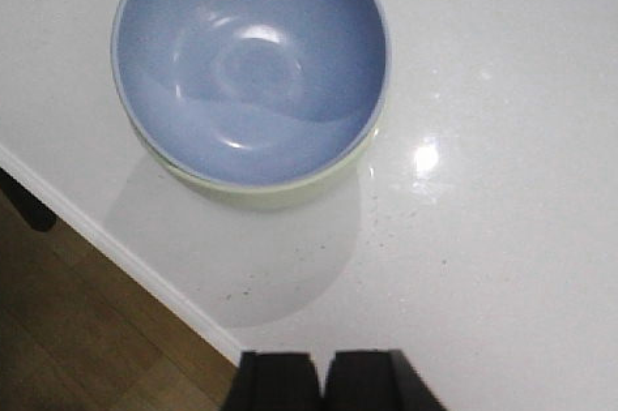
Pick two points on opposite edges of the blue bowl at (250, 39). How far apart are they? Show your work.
Actual size: about 13.3 cm
Opposite edges: (113, 60), (387, 60)
Size in pixels = 387 - 113 = 274 px
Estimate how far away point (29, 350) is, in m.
1.083
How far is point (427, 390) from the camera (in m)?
0.100
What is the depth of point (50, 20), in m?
0.421
